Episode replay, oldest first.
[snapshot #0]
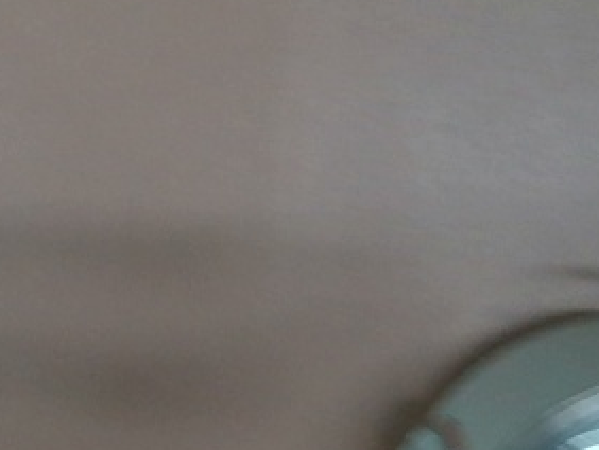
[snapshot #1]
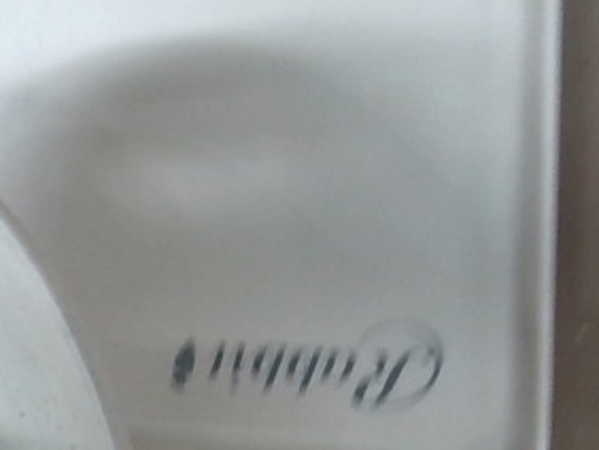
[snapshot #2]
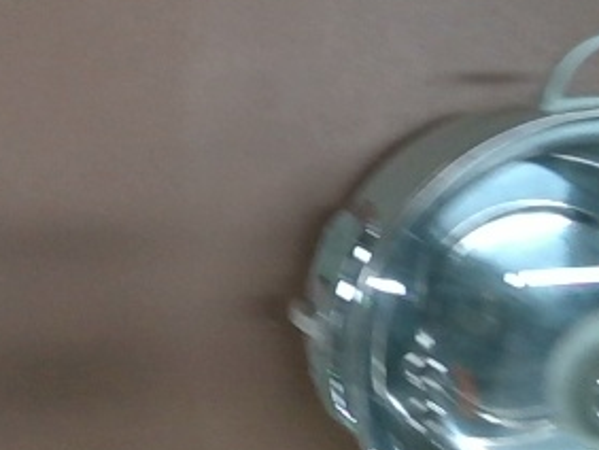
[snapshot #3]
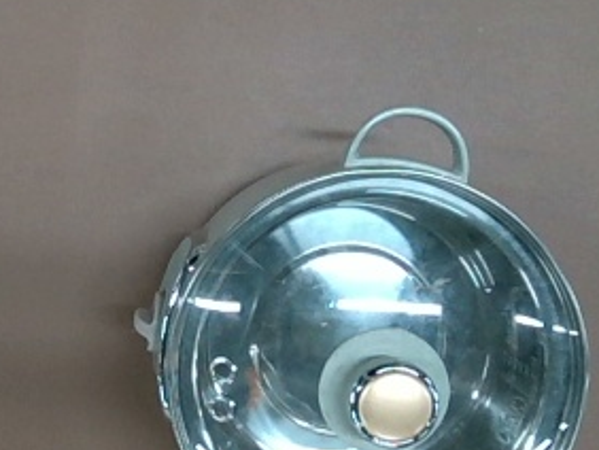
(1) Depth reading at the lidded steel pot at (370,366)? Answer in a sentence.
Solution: That's 0.433 m.
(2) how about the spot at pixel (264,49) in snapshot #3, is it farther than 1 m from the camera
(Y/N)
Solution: N.
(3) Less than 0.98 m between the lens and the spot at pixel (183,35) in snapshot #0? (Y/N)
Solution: Y.
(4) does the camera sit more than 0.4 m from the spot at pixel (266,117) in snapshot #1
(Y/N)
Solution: N.
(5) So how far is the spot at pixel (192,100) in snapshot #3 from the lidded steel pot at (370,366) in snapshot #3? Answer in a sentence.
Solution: I'd say 0.251 m.
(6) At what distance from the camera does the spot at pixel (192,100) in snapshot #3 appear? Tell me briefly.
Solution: 0.588 m.
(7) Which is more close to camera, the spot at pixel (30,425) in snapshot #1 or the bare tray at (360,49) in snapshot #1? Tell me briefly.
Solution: Looks like the spot at pixel (30,425) in snapshot #1.
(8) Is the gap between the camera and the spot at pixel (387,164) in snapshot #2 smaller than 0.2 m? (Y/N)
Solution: N.
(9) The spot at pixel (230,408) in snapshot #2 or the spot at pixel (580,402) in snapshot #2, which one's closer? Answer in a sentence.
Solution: The spot at pixel (580,402) in snapshot #2 is nearer.
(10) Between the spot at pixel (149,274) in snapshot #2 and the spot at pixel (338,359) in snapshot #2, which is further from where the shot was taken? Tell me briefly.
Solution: The spot at pixel (149,274) in snapshot #2, I'd say.
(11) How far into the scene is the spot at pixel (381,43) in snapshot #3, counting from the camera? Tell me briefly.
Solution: Looks like 0.600 m.
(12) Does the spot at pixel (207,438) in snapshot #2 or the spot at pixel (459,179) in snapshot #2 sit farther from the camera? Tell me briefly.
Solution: Farther: the spot at pixel (207,438) in snapshot #2
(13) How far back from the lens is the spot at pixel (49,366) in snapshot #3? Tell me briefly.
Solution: Depth: 0.588 m.
